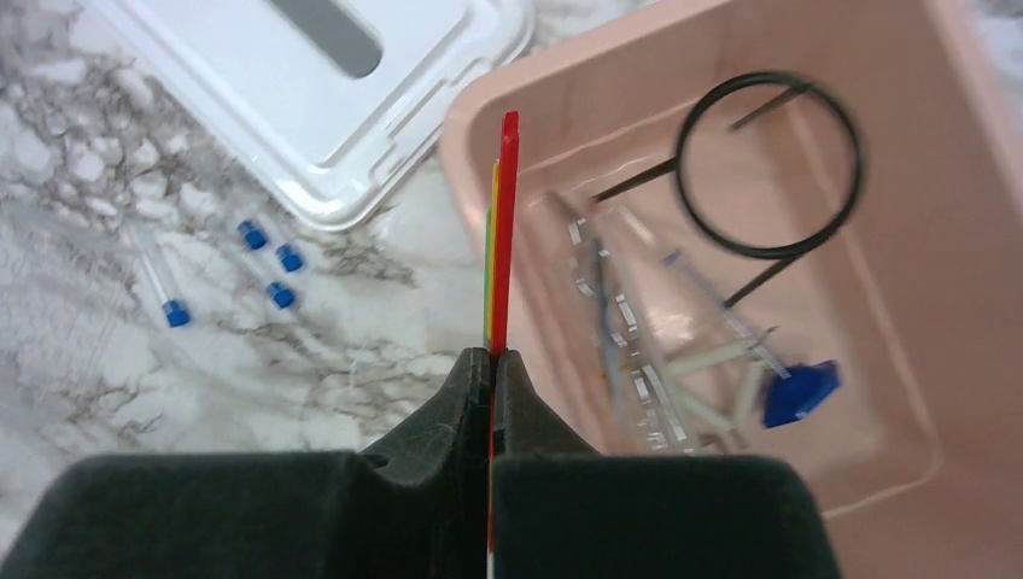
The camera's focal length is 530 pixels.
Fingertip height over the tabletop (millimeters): 206
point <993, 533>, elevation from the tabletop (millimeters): 94
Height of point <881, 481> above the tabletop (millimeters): 32
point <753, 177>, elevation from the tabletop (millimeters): 0
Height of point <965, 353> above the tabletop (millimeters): 83
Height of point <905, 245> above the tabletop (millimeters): 75
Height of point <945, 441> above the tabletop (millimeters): 49
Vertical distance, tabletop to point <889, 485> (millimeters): 35
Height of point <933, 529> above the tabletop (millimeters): 78
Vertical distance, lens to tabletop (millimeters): 354
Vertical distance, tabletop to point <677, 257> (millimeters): 0
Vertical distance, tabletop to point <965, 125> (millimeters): 134
